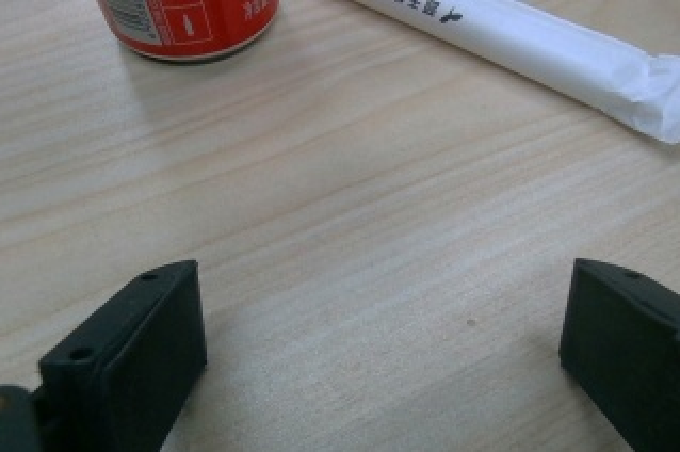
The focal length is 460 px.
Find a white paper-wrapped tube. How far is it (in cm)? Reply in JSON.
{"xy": [655, 92], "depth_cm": 12.8}
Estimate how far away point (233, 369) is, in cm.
10.0
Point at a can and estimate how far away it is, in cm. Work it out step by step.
Location: (188, 30)
Edge pixels: (111, 30), (263, 30)
Size in pixels = 263 − 111 = 152 px
Real size ≈ 4.5 cm
Distance = focal length × real size / size in pixels = 460 × 4.5 / 152 = 13.6 cm
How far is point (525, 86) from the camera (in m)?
0.14
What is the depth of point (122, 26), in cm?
13.5
